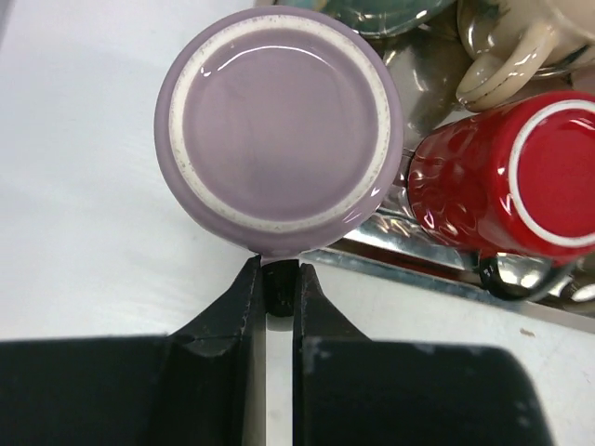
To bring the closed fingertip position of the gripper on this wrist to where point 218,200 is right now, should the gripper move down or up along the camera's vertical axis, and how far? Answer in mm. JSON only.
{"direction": "up", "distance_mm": 25}

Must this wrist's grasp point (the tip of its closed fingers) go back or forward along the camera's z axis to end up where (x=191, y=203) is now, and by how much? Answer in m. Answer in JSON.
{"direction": "back", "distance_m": 0.040}

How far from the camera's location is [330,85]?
4.42 inches

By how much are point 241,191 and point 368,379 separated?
3.40 inches

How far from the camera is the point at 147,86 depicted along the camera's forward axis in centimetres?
22.4

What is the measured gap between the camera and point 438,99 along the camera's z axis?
251mm

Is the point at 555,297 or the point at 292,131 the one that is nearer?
the point at 292,131

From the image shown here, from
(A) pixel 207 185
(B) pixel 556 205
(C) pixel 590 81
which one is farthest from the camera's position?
(C) pixel 590 81

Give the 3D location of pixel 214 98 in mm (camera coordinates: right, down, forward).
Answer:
(-25, -39, 112)

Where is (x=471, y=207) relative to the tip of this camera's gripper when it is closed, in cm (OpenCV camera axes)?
(9.6, -2.7, 3.8)

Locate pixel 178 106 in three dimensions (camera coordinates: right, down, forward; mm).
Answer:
(-35, -36, 109)

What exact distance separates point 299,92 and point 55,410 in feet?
0.337

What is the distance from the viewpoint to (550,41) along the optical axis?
0.622 ft

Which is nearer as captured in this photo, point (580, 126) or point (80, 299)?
point (580, 126)

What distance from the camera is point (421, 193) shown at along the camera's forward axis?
0.232m

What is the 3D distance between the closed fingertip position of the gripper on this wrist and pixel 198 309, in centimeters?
10.9

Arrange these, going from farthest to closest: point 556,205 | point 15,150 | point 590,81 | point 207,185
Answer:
point 590,81 > point 15,150 > point 556,205 > point 207,185

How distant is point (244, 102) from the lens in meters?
0.113

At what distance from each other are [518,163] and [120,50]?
0.231 meters

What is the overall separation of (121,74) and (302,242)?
184mm

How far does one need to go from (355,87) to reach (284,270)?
0.216 feet

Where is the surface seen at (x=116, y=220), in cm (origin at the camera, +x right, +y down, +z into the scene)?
(-11.1, -0.4, 22.5)

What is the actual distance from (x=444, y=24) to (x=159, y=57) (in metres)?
0.193

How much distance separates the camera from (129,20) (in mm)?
221

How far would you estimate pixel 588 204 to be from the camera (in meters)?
0.171

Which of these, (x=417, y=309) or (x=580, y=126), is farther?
(x=417, y=309)

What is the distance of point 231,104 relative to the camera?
0.112 meters
